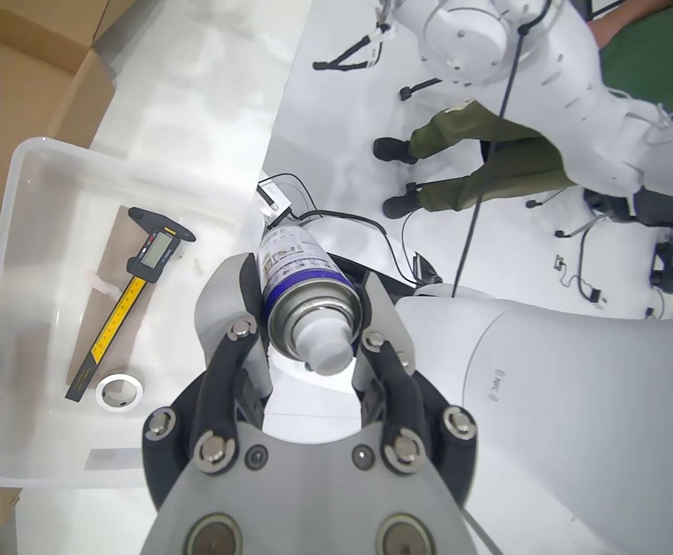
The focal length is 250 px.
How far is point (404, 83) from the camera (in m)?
1.253
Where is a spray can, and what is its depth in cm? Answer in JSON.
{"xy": [312, 303], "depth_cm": 10.7}
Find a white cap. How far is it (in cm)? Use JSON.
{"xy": [321, 336], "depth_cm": 10.0}
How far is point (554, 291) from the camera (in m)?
2.038
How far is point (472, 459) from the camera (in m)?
0.065
